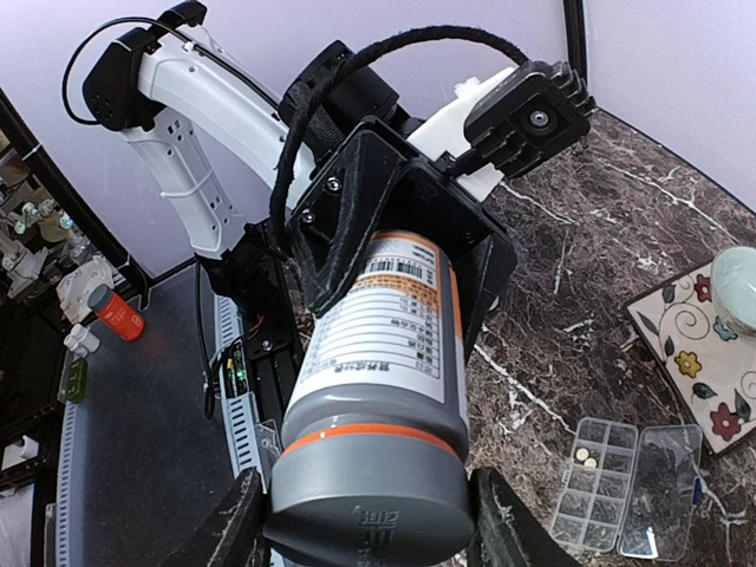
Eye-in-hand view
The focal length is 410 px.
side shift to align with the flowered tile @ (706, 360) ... Right 37.6 centimeters.
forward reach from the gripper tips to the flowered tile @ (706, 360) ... 20.4 centimeters.
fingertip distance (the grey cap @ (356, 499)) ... 2.6 centimeters.
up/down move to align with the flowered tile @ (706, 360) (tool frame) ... Down 13.3 centimeters.
